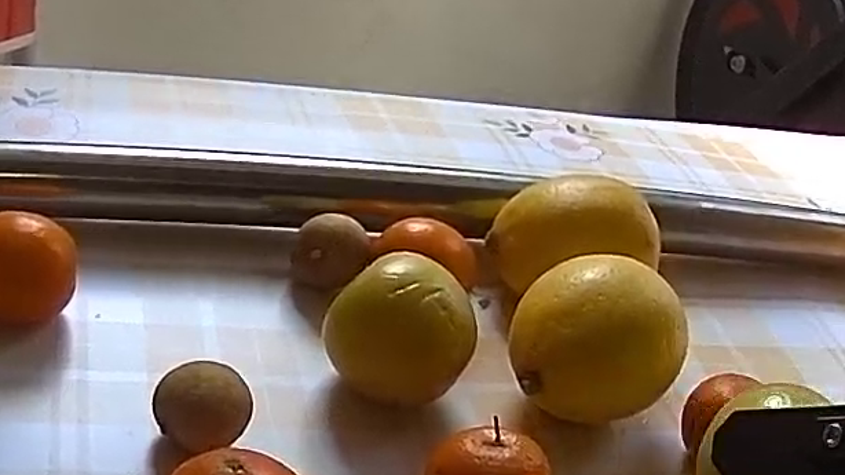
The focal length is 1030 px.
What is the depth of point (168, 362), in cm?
32.7
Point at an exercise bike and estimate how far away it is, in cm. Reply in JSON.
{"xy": [830, 24], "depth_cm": 115.5}
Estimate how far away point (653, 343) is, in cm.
31.0
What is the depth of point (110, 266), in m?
0.361
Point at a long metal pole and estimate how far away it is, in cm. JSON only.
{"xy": [32, 171], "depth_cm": 36.3}
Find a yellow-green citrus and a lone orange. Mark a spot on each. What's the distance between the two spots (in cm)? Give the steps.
Yellow-green citrus: at (399, 326), depth ≈ 30.5 cm
Lone orange: at (14, 267), depth ≈ 31.3 cm
Gap in the image plane ≈ 12.0 cm
Depth gap = 31.3 - 30.5 = 0.8 cm
Distance = sqrt(gap in the image plane^2 + depth gap^2) = sqrt(12.0^2 + 0.8^2) = 12.0 cm
